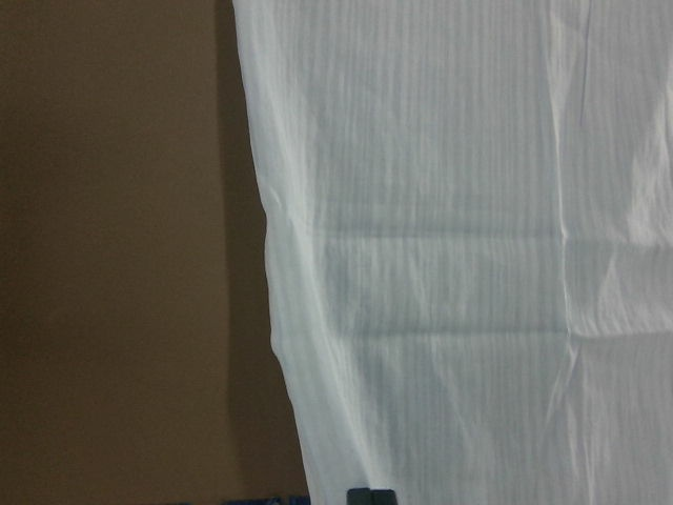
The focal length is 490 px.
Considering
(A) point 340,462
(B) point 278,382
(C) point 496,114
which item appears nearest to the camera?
(A) point 340,462

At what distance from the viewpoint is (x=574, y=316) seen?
0.719ft

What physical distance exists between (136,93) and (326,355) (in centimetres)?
13.5

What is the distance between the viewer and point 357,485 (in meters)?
0.171

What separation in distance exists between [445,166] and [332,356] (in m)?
0.097

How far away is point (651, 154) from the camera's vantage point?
9.23 inches

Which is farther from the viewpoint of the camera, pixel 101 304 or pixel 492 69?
pixel 492 69

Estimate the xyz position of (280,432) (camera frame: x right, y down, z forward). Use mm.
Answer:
(-23, 71, 196)

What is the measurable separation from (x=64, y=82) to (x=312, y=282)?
13.2cm

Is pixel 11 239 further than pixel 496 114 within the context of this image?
No

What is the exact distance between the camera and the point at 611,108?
234 millimetres

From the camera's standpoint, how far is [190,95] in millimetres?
209

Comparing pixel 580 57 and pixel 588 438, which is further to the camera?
pixel 580 57

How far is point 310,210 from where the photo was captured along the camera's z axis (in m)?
0.209

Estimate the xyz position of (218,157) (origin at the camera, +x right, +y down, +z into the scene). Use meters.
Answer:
(-0.050, -0.041, 0.207)

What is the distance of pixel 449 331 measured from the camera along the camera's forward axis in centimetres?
21.0

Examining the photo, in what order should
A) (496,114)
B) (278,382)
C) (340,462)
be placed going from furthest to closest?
1. (496,114)
2. (278,382)
3. (340,462)

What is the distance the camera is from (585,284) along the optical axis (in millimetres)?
221

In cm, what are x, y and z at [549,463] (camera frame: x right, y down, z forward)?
(9.1, 8.9, 21.0)

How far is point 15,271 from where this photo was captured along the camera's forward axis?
7.50 inches

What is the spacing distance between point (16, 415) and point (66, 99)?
0.126 metres

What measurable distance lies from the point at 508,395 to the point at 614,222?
3.74 inches

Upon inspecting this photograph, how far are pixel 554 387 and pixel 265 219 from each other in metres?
0.145
